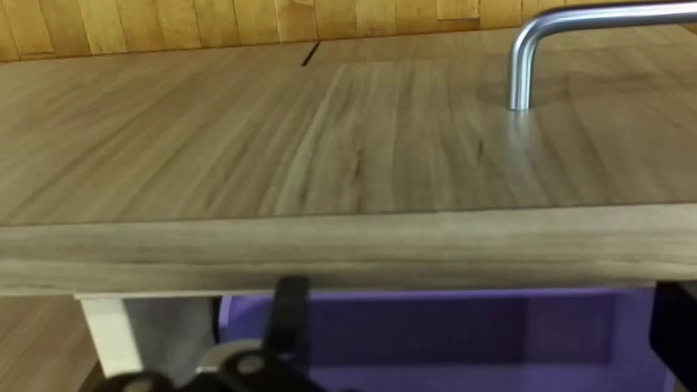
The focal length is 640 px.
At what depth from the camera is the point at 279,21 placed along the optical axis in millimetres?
863

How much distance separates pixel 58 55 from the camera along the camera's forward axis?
91.8 centimetres

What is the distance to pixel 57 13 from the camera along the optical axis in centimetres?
89.7

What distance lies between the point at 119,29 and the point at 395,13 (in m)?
0.376

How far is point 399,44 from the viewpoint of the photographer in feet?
2.557

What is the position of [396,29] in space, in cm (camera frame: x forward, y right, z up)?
(84.5, 6.2, 21.6)

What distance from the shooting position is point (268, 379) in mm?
111

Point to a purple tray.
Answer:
[426,336]

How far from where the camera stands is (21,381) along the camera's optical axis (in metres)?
0.244

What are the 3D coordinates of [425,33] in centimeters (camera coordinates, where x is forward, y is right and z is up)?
(82.3, 9.8, 20.5)

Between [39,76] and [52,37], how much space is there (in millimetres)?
142

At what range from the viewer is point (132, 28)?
890 mm

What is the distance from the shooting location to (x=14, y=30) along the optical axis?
0.912 metres

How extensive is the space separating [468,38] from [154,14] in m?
0.421
